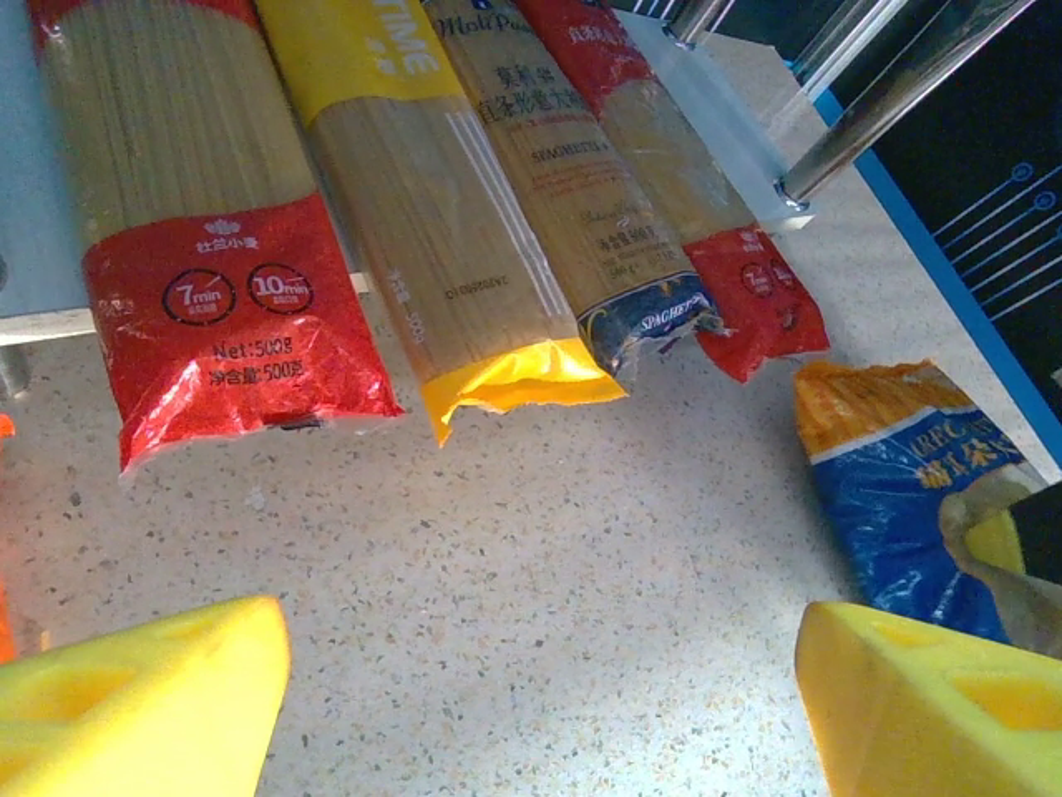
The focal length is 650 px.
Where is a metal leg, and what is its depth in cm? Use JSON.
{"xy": [959, 29], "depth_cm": 34.3}
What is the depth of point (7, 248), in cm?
21.0
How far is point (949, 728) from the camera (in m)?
0.060
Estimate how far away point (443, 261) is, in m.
0.253
